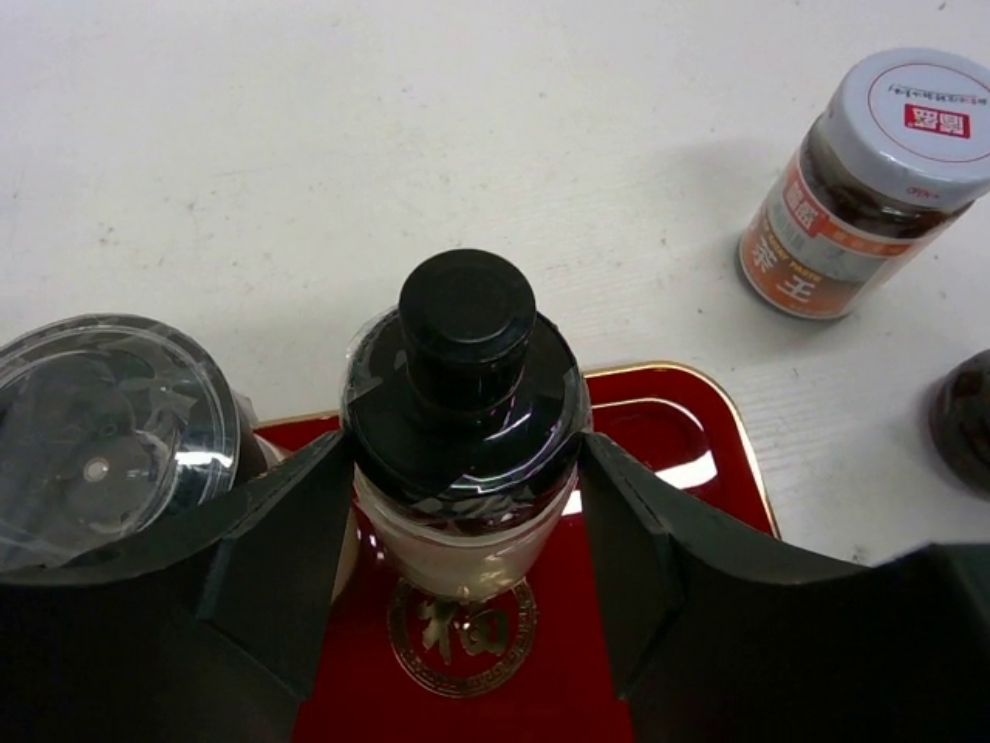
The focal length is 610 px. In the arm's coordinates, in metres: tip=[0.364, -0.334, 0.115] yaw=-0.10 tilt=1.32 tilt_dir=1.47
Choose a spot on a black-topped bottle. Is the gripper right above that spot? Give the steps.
Black-topped bottle: pixel (466, 332)
Where the gripper would land: (464, 447)
Gap right in the picture ≈ 0.000 m
Gap up in the picture ≈ 0.000 m
Picture right, in the arm's axes = (cos(yaw), sin(yaw)) = (cos(-0.10), sin(-0.10)) = (0.995, -0.100)
Picture up, in the arm's axes = (-sin(yaw), cos(yaw)) = (0.100, 0.995)
Move = gap right × picture right + gap up × picture up = 0.000 × (0.995, -0.100) + 0.000 × (0.100, 0.995) = (0.000, 0.000) m
Target = tip + move = (0.364, -0.334) + (0.000, 0.000) = (0.364, -0.334) m
Length of the move = √(0.000² + 0.000²) = 0.000 m
Lined up (within 0.02 m)? 0.000 < 0.02, so yes
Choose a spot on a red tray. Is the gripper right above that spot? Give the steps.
Red tray: pixel (650, 409)
Where the gripper would land: (464, 447)
Gap right in the picture ≈ 0.078 m
Gap up in the picture ≈ 0.049 m
Picture right, in the arm's axes = (cos(yaw), sin(yaw)) = (cos(-0.10), sin(-0.10)) = (0.995, -0.100)
Picture up, in the arm's axes = (-sin(yaw), cos(yaw)) = (0.100, 0.995)
Move = gap right × picture right + gap up × picture up = 0.078 × (0.995, -0.100) + 0.049 × (0.100, 0.995) = (0.083, 0.041) m
Target = tip + move = (0.364, -0.334) + (0.083, 0.041) = (0.447, -0.293) m
Length of the move = √(0.083² + 0.041²) = 0.093 m
Lined up (within 0.02 m)? 0.093 ≥ 0.02, so no
